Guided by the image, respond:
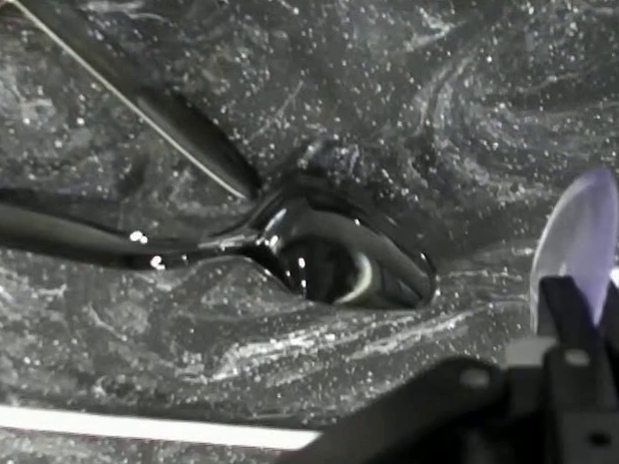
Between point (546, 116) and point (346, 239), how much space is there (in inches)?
3.51

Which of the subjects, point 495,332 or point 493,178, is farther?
point 495,332

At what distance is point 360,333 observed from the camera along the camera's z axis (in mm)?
342

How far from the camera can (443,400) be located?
11.1 centimetres

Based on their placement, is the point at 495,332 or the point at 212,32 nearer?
the point at 212,32

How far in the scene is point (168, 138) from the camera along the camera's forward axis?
11.10 inches

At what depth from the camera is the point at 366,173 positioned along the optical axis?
29.1 centimetres

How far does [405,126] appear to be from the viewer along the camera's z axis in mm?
277

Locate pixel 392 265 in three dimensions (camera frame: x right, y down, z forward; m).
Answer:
(0.031, 0.013, 0.274)

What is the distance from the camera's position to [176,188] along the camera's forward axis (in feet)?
0.99

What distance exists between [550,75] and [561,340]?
0.15 metres

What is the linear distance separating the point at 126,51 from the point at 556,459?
225 millimetres

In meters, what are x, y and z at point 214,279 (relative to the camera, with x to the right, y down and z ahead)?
(-0.040, 0.021, 0.330)

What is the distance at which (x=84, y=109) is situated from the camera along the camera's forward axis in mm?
287

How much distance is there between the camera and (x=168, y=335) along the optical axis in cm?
35.2

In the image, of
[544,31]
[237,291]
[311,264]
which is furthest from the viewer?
[237,291]

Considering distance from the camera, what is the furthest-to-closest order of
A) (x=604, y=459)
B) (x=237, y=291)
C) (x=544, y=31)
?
(x=237, y=291)
(x=544, y=31)
(x=604, y=459)

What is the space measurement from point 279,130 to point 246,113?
0.044 feet

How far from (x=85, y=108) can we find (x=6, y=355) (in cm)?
14.1

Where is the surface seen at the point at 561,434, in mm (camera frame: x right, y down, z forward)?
(33, 27, 93)

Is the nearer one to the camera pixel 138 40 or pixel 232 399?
pixel 138 40

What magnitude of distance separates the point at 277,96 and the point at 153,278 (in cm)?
10.5

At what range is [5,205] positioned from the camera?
30.1 centimetres
